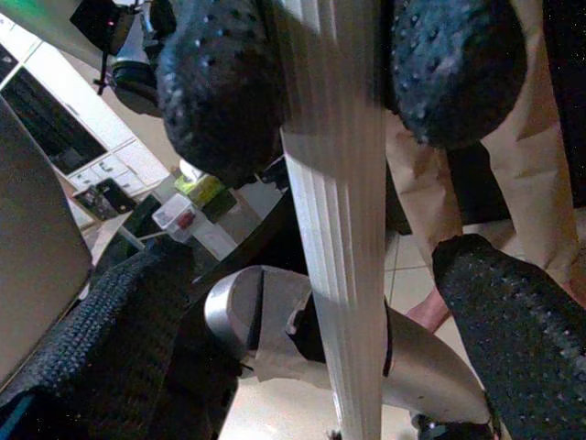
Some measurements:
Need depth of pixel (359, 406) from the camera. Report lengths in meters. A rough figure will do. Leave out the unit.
0.16
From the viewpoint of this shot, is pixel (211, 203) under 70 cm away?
Nope.
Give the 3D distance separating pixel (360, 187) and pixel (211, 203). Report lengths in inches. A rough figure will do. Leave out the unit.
39
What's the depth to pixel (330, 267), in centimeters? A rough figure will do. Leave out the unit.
9
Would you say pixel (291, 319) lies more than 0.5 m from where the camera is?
Nope.
